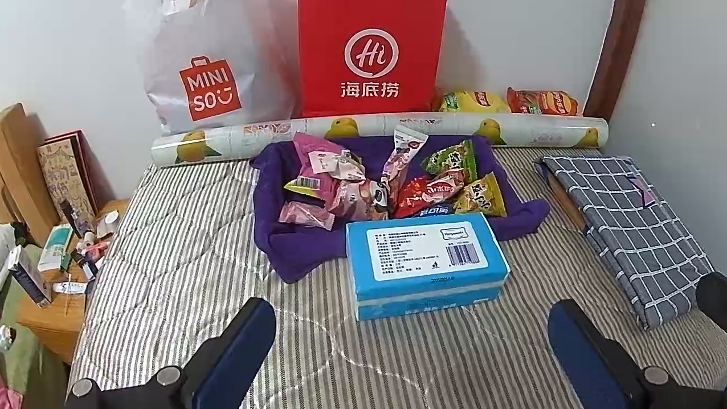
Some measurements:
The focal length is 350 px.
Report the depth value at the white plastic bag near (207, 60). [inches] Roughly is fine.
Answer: 16 in.
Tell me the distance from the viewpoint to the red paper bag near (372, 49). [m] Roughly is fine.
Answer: 0.50 m.
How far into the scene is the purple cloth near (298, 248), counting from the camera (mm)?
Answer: 367 mm.
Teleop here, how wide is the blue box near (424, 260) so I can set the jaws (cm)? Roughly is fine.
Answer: 10 cm.
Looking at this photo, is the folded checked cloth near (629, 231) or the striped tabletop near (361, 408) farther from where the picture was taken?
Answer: The folded checked cloth.
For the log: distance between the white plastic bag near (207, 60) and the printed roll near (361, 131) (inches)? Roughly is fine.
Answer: 11 in.
